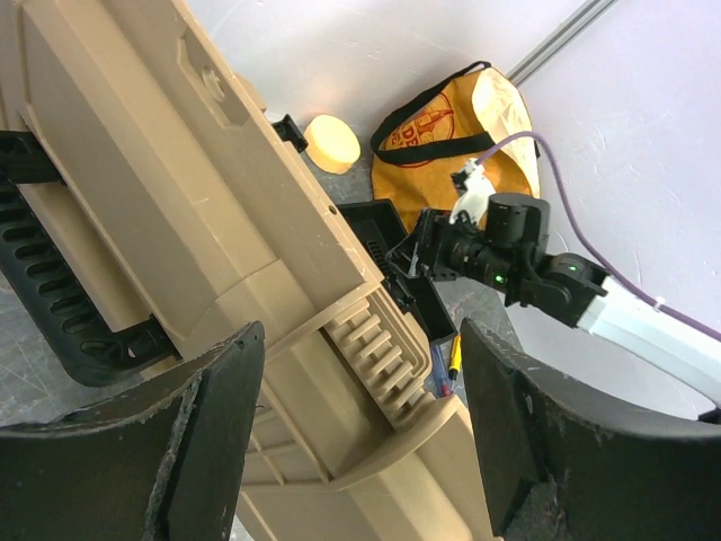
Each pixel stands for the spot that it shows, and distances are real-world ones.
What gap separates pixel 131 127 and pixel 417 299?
66.5 cm

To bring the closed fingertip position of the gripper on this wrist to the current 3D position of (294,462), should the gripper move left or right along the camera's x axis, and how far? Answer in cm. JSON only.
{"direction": "left", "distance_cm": 2.9}

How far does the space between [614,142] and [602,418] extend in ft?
2.994

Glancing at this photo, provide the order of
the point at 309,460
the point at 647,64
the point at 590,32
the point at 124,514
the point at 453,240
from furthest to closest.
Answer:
the point at 590,32 → the point at 647,64 → the point at 453,240 → the point at 309,460 → the point at 124,514

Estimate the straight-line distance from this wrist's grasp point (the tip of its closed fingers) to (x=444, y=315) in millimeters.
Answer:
645

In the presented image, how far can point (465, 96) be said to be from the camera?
0.781 meters

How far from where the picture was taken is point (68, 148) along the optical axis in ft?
0.703

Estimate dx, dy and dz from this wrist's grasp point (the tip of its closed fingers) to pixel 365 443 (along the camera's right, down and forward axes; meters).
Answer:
(0.001, 0.046, 0.020)

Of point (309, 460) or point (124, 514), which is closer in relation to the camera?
point (124, 514)

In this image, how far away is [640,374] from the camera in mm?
820

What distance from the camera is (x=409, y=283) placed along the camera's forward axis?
2.670ft

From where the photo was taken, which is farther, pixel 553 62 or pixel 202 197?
pixel 553 62

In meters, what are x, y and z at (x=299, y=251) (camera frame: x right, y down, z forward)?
(-0.027, -0.008, 0.176)

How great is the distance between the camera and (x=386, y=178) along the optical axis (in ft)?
2.829

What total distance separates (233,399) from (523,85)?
3.317 feet

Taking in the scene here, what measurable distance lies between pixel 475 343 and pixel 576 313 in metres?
0.423

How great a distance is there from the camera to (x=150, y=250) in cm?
20.0

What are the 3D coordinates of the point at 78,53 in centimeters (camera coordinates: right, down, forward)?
(-11.7, -8.8, 17.6)

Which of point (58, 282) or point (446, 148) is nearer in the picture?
point (58, 282)

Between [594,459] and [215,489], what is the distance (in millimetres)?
80

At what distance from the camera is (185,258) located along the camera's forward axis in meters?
0.180

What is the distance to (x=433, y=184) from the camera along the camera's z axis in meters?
0.808

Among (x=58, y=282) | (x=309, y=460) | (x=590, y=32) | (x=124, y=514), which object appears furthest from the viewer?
(x=590, y=32)

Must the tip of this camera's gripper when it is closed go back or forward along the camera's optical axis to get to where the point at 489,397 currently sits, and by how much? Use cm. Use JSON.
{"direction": "back", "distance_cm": 3.7}

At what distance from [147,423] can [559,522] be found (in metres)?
0.071

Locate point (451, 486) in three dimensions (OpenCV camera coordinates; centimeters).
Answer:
(3.4, 8.5, 17.5)

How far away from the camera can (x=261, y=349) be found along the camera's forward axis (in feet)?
0.469
